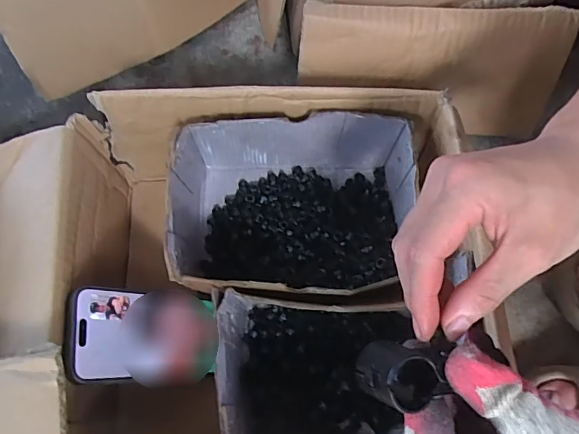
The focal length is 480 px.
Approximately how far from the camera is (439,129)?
422mm

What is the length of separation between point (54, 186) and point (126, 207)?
0.13 meters

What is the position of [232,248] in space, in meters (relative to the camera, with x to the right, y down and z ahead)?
(-0.056, 0.031, 0.470)

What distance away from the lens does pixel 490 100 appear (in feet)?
1.64

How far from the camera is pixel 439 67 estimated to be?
1.551ft

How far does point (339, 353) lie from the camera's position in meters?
0.45

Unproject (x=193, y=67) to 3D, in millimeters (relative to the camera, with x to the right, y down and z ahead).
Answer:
(-116, -181, 586)

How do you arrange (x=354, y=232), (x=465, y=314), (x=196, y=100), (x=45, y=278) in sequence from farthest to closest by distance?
1. (x=354, y=232)
2. (x=196, y=100)
3. (x=45, y=278)
4. (x=465, y=314)

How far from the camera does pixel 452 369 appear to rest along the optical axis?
0.24 meters

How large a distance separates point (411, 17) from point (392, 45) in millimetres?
29

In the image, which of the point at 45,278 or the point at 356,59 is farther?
the point at 356,59

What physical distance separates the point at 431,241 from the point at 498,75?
31.0 centimetres

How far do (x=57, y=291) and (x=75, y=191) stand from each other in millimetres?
86

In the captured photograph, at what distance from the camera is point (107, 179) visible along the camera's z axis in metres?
0.46

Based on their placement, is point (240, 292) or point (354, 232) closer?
point (240, 292)

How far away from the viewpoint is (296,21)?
1.744ft

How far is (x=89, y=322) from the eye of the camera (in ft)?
1.18

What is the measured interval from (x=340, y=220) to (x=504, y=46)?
0.738ft

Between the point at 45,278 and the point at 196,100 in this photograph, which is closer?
the point at 45,278

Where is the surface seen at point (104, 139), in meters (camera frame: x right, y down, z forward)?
(-0.168, -0.071, 0.439)

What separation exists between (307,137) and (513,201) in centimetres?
24.1

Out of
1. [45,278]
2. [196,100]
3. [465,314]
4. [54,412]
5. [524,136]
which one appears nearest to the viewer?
[465,314]

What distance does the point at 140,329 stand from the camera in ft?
1.29
